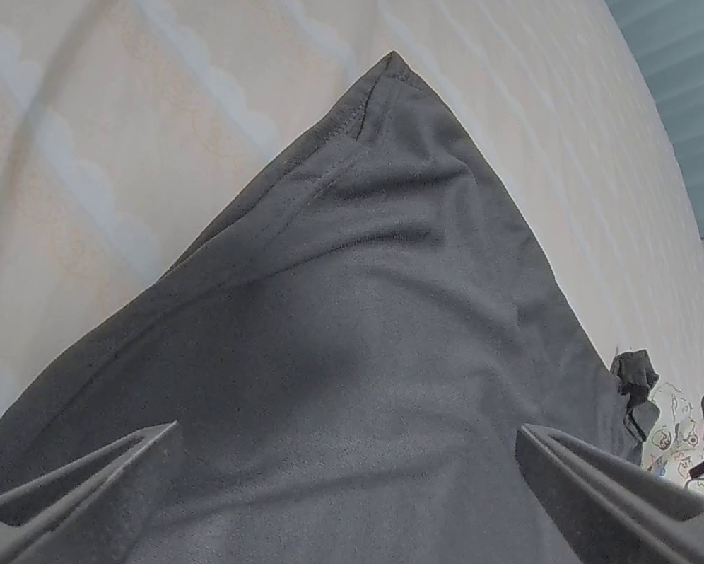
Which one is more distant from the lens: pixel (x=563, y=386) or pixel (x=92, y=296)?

Pixel (x=563, y=386).

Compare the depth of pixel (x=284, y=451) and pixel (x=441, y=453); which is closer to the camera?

Pixel (x=284, y=451).

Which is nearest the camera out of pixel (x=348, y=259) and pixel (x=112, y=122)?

Pixel (x=112, y=122).

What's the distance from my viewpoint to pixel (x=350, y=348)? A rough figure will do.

About 18 cm.

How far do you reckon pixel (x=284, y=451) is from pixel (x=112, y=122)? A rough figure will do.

About 16 cm.

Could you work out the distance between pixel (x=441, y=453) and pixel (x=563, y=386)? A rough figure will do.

About 15 cm.

